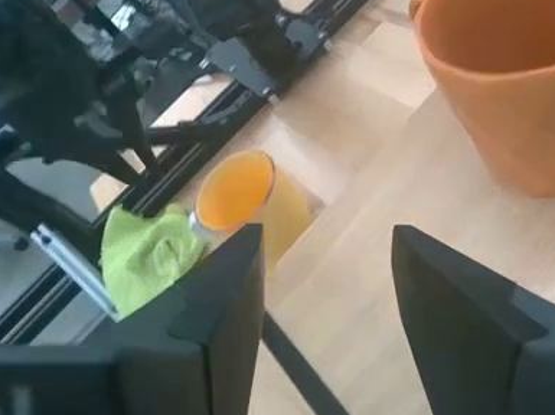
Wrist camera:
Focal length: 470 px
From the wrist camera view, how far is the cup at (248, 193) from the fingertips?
Approx. 33.3 cm.

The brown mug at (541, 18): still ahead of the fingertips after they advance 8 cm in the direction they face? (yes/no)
Yes.

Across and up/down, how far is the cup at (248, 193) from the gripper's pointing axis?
Left 5.4 cm, then down 12.1 cm.

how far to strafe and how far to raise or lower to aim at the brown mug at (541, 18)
Right 10.5 cm, then up 4.5 cm.

